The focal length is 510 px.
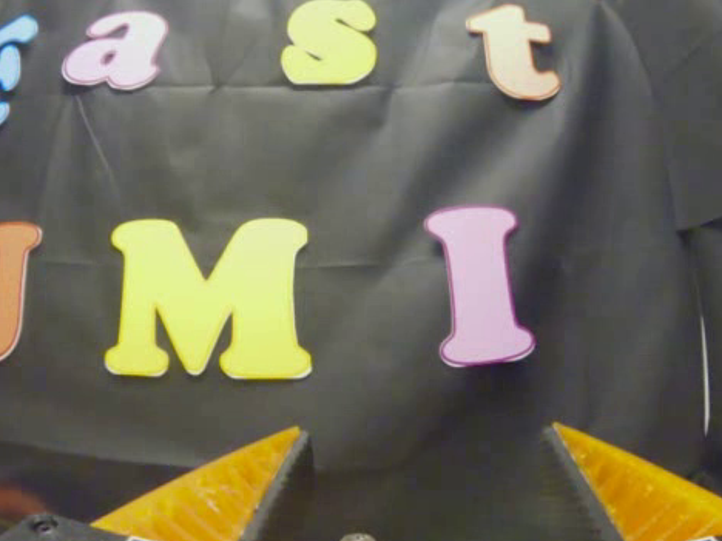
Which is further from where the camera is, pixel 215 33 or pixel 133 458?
pixel 215 33

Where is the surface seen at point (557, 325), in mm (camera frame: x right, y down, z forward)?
(340, 114, 813)

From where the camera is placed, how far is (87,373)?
0.721m

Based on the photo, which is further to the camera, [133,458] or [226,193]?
[226,193]

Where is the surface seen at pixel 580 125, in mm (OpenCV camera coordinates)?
(426, -321, 863)

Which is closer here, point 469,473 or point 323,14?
point 469,473

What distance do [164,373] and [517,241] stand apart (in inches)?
25.46

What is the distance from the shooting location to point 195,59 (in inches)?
34.77

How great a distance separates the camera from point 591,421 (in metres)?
0.765

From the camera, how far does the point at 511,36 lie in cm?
91.4

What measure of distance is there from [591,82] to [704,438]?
855mm

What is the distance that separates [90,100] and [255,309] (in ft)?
1.923

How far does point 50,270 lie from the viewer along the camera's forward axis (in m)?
0.753

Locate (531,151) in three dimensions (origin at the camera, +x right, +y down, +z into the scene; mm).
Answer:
(314, -249, 857)

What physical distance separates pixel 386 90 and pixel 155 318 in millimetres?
629

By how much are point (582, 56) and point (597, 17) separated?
0.177 m

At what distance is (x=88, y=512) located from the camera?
2.055 feet

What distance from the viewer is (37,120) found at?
80.7cm

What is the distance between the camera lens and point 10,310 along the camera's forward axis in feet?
2.382

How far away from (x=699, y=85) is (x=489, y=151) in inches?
17.81

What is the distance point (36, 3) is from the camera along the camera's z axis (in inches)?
33.25
